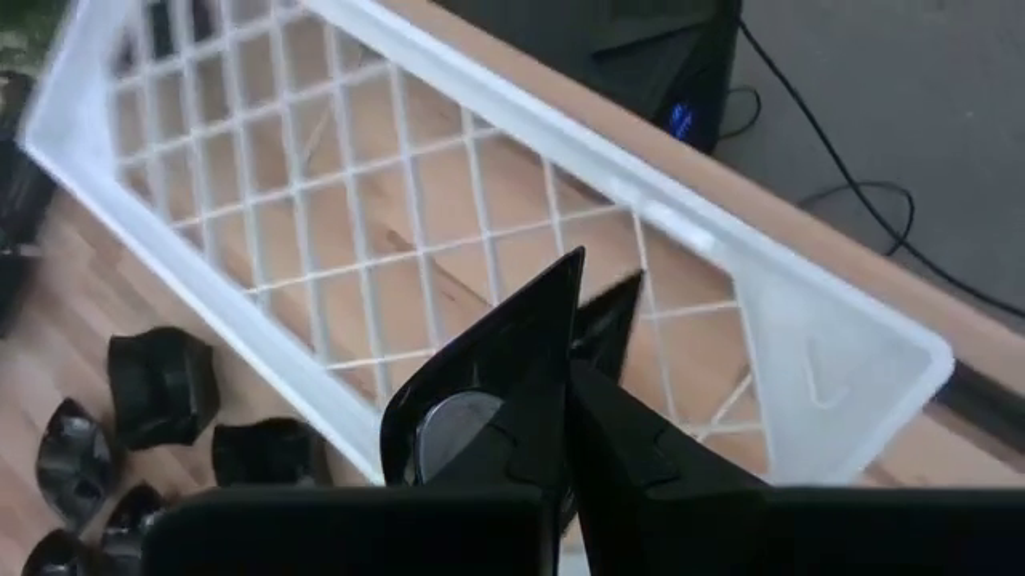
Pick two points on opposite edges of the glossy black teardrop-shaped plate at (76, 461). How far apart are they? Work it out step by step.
True size: about 7.4 cm
Edge pixels: (44, 437), (105, 498)
Size in the image = sqrt((105 - 44)^2 + (498 - 437)^2) = 86 px
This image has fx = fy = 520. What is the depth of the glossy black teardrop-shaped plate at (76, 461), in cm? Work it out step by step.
Depth = focal length * true size / size in the image = 520 * 7.4 / 86 = 44.7 cm
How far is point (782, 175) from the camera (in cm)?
104.9
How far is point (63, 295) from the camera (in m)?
0.468
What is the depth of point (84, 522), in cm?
42.7
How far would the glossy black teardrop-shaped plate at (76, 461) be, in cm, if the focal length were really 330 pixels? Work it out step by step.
Depth = focal length * true size / size in the image = 330 * 7.4 / 86 = 28.4 cm
